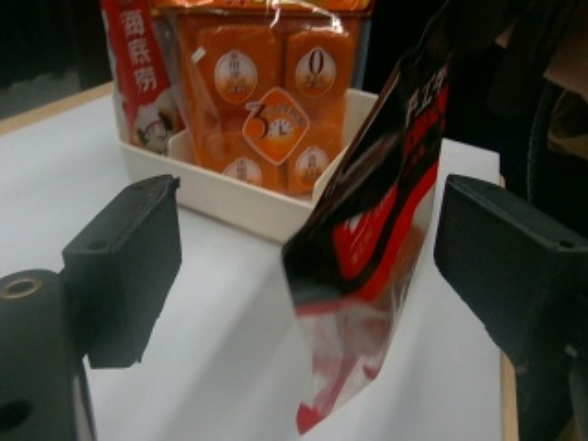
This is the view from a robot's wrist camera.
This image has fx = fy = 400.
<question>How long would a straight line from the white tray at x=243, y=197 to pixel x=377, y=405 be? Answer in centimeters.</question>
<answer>16.6 centimeters</answer>
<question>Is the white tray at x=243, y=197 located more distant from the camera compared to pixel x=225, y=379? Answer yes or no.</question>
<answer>yes</answer>
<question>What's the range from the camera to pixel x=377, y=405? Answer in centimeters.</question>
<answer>22.1 centimeters</answer>
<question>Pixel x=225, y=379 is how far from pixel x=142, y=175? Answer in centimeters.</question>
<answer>19.5 centimeters</answer>
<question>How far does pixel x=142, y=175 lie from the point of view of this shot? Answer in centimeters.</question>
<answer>33.9 centimeters</answer>
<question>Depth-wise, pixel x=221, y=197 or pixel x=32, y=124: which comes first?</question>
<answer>pixel x=221, y=197</answer>
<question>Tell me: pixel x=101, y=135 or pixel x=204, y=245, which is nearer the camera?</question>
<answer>pixel x=204, y=245</answer>
